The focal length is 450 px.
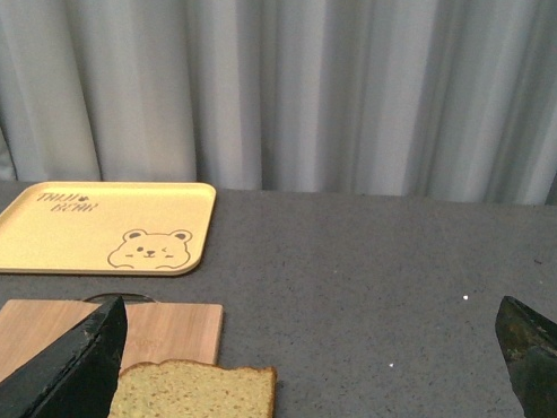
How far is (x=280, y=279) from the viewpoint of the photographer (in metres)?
0.55

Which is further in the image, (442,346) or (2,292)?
(2,292)

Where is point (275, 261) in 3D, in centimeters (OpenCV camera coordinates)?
(-0.5, 6.8, 58.6)

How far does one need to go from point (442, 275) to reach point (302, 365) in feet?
0.76

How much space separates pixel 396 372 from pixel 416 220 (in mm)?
299

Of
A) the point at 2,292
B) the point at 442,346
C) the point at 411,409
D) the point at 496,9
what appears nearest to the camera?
the point at 411,409

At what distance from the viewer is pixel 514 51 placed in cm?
62.3

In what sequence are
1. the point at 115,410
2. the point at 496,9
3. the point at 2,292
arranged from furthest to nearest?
the point at 496,9
the point at 2,292
the point at 115,410

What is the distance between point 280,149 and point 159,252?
28.1 cm

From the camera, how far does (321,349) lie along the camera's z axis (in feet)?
1.50

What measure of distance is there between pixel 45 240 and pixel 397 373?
48.6 cm

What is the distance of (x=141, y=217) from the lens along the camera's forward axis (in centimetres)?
67.0

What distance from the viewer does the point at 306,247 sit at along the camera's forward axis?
0.62 m

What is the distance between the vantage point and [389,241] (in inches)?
24.93

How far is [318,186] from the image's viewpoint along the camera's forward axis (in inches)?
30.05

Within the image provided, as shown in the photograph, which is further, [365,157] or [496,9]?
[365,157]

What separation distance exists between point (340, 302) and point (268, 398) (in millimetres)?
171

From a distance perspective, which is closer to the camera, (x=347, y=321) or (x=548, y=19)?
(x=347, y=321)

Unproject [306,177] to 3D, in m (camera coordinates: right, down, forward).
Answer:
(0.047, -0.052, 0.760)

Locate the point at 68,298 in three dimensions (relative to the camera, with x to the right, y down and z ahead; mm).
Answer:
(-244, 104, 514)

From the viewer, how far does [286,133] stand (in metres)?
0.74

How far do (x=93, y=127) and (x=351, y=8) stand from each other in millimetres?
443

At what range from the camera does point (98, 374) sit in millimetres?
84
